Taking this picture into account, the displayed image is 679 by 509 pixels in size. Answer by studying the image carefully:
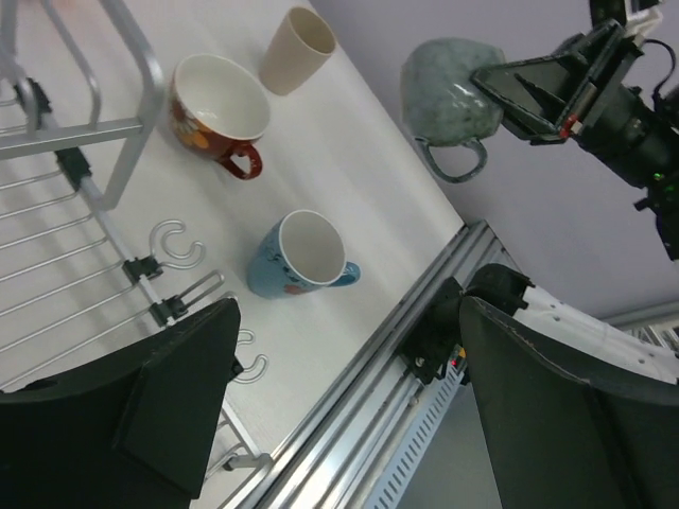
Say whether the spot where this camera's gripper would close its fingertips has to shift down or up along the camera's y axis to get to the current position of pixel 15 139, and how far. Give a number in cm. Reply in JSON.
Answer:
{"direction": "up", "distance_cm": 7.6}

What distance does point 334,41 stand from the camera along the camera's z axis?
1.892ft

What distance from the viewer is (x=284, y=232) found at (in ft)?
1.459

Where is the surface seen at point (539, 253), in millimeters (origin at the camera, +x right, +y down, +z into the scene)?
(389, -2, 824)

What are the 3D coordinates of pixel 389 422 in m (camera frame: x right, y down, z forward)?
(0.057, 0.211, 0.521)

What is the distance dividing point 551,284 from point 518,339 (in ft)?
2.737

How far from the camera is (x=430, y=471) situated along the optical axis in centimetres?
53.3

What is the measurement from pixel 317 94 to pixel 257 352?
0.437 m

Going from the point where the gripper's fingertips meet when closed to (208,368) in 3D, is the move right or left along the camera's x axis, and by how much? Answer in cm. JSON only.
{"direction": "left", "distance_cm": 4.0}

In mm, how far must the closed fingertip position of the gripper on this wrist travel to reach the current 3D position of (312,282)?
257

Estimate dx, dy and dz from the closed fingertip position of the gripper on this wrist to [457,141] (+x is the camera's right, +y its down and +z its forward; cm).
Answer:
(10.2, -12.3, 22.8)

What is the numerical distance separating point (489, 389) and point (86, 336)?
363 millimetres

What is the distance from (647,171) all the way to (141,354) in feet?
1.445

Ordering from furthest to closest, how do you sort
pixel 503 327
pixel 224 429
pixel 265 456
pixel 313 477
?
pixel 313 477 > pixel 224 429 > pixel 265 456 > pixel 503 327

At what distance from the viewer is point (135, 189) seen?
435mm

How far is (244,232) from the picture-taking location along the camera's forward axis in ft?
1.633

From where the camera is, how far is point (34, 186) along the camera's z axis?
1.240ft

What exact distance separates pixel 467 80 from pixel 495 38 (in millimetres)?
423

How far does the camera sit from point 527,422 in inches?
3.59

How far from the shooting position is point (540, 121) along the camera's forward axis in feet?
1.121

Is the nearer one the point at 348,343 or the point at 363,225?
the point at 348,343

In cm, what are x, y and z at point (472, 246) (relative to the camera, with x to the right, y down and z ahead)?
(24.3, -1.6, 78.7)

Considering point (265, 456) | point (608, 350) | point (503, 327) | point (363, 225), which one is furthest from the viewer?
point (363, 225)

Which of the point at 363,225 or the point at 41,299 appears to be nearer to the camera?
the point at 41,299

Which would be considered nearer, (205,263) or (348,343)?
(205,263)

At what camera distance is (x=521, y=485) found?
95 millimetres
